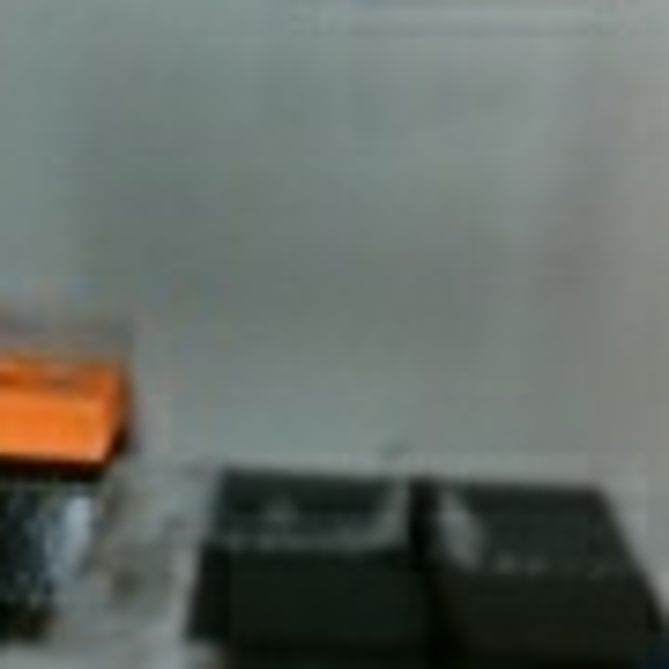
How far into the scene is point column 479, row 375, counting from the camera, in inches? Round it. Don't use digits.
Nine inches.

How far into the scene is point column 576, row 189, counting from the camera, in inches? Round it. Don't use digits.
Eight inches.

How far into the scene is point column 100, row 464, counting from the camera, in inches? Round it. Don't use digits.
Nine inches.

